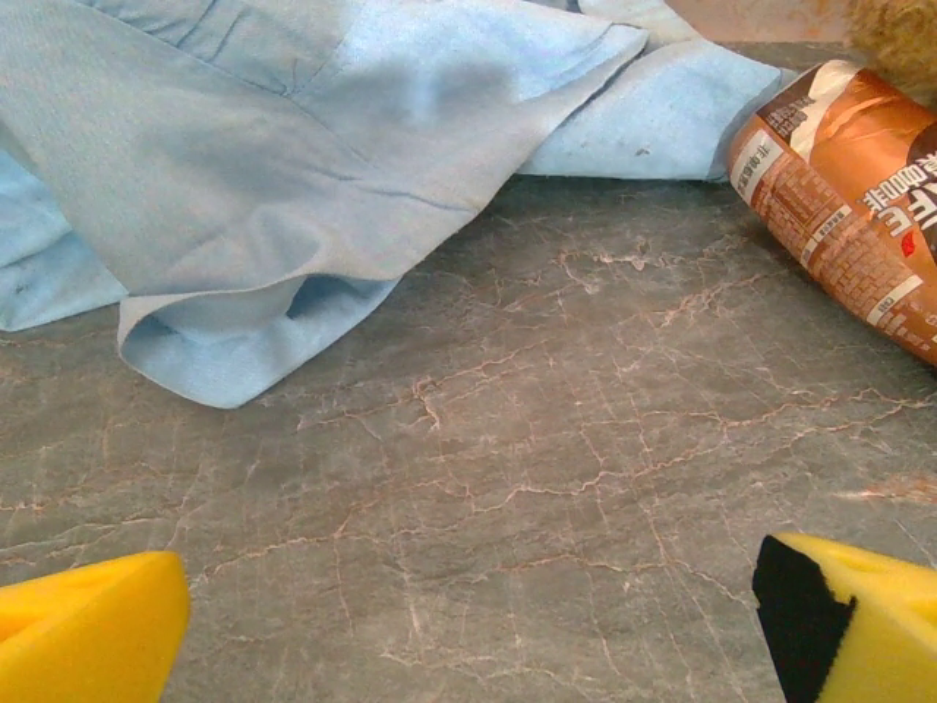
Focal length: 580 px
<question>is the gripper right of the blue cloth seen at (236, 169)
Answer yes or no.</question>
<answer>Yes.</answer>
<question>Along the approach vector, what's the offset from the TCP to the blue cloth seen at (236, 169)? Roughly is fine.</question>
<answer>12 centimetres.</answer>
